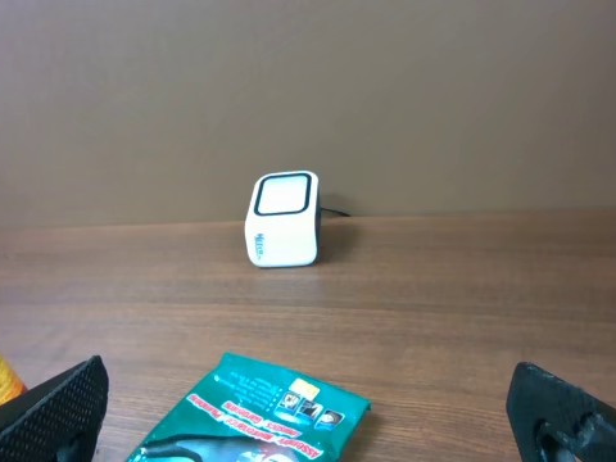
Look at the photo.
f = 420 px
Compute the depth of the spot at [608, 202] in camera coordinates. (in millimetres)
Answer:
about 554 millimeters
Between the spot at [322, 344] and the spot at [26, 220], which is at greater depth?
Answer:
the spot at [26, 220]
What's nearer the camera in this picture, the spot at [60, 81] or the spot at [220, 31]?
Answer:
the spot at [220, 31]
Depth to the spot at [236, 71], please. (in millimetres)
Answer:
about 583 millimeters
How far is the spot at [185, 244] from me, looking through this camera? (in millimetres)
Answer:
about 633 millimeters
